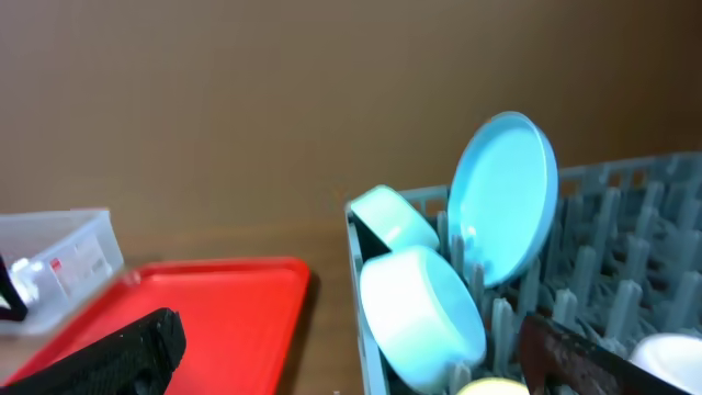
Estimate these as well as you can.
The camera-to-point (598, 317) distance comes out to 350mm.
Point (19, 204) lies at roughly 682mm from the camera.
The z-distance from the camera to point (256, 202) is 653mm.
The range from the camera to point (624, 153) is 588mm.
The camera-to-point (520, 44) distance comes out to 531mm.
